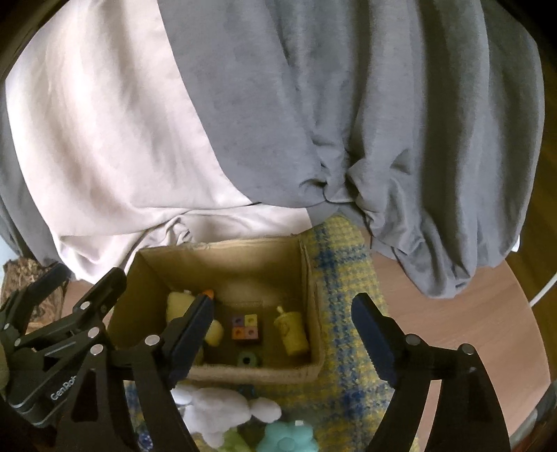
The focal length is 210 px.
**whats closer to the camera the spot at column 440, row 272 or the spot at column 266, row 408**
the spot at column 266, row 408

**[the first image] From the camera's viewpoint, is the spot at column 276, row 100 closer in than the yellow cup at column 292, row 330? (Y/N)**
Y

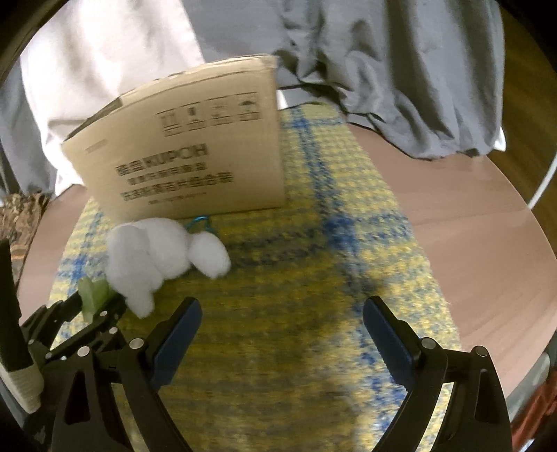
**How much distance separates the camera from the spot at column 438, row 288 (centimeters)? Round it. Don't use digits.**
seventeen centimetres

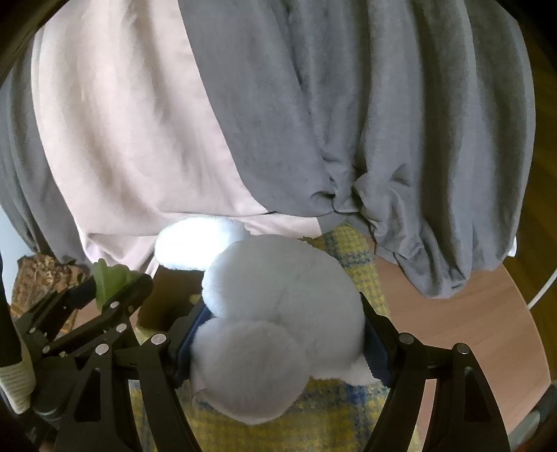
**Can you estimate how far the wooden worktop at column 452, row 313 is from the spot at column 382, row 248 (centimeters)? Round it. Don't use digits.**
twenty-two centimetres

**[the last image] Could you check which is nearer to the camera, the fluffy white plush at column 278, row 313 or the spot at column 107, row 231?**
the fluffy white plush at column 278, row 313

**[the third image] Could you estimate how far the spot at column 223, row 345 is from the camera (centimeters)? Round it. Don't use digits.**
seven centimetres

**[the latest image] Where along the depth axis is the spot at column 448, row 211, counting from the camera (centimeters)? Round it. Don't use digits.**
twenty-nine centimetres

